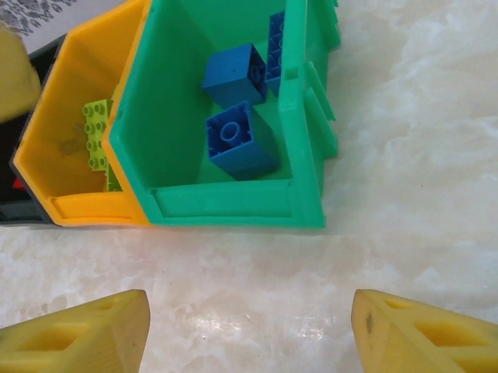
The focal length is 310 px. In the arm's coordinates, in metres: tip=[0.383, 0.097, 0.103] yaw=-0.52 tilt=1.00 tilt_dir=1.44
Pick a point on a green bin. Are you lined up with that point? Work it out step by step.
Green bin: pixel (300, 195)
Spot straight below the gripper: (335, 317)
Offset right in the image ≈ 0.002 m
Offset up in the image ≈ 0.054 m
Image right, in the arm's axes = (cos(yaw), sin(yaw)) = (cos(-0.52), sin(-0.52)) = (0.868, -0.497)
Image up, in the arm's axes = (-sin(yaw), cos(yaw)) = (0.497, 0.868)
Move = offset right × image right + offset up × image up = 0.002 × (0.868, -0.497) + 0.054 × (0.497, 0.868) = (0.029, 0.046) m
Target = tip + move = (0.383, 0.097) + (0.029, 0.046) = (0.412, 0.143) m
Distance to move = √(0.029² + 0.046²) = 0.054 m
Lined up (within 0.02 m)? 0.054 ≥ 0.02, so no
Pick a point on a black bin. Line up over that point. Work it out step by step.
Black bin: pixel (16, 206)
Spot straight below the gripper: (335, 317)
Offset right in the image ≈ -0.288 m
Offset up in the image ≈ 0.106 m
Image right, in the arm's axes = (cos(yaw), sin(yaw)) = (cos(-0.52), sin(-0.52)) = (0.868, -0.497)
Image up, in the arm's axes = (-sin(yaw), cos(yaw)) = (0.497, 0.868)
Move = offset right × image right + offset up × image up = -0.288 × (0.868, -0.497) + 0.106 × (0.497, 0.868) = (-0.197, 0.235) m
Target = tip + move = (0.383, 0.097) + (-0.197, 0.235) = (0.186, 0.332) m
Distance to move = √((-0.197)² + 0.235²) = 0.307 m
Already lined up (within 0.02 m)? 0.307 ≥ 0.02, so no
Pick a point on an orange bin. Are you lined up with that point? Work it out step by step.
Orange bin: pixel (77, 100)
Spot straight below the gripper: (335, 317)
Offset right in the image ≈ -0.202 m
Offset up in the image ≈ 0.191 m
Image right, in the arm's axes = (cos(yaw), sin(yaw)) = (cos(-0.52), sin(-0.52)) = (0.868, -0.497)
Image up, in the arm's axes = (-sin(yaw), cos(yaw)) = (0.497, 0.868)
Move = offset right × image right + offset up × image up = -0.202 × (0.868, -0.497) + 0.191 × (0.497, 0.868) = (-0.080, 0.266) m
Target = tip + move = (0.383, 0.097) + (-0.080, 0.266) = (0.303, 0.363) m
Distance to move = √((-0.080)² + 0.266²) = 0.278 m
Lined up (within 0.02 m)? 0.278 ≥ 0.02, so no
